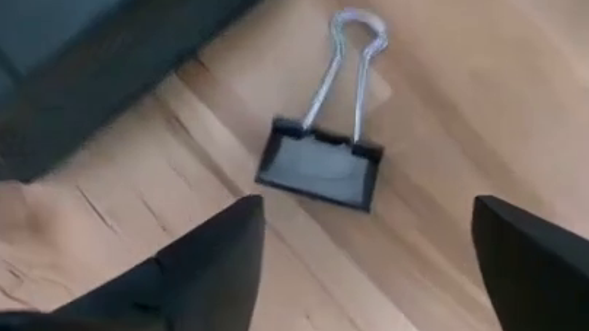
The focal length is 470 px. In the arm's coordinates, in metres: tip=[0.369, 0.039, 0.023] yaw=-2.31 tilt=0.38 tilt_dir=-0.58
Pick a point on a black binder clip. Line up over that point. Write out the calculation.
Black binder clip: pixel (324, 156)
Where the gripper would land: (372, 198)
Error right in the image ≈ -0.014 m
Error up in the image ≈ 0.013 m
Image right, in the arm's axes = (cos(yaw), sin(yaw)) = (cos(-2.31), sin(-2.31)) = (-0.674, -0.739)
Image up, in the arm's axes = (-sin(yaw), cos(yaw)) = (0.739, -0.674)
Move = error right × image right + error up × image up = -0.014 × (-0.674, -0.739) + 0.013 × (0.739, -0.674) = (0.019, 0.002) m
New position = tip + move = (0.369, 0.039) + (0.019, 0.002) = (0.388, 0.041) m
Distance to move = √(0.019² + 0.002²) = 0.019 m
Lined up before the move (within 0.02 m)? 0.019 < 0.02, so yes
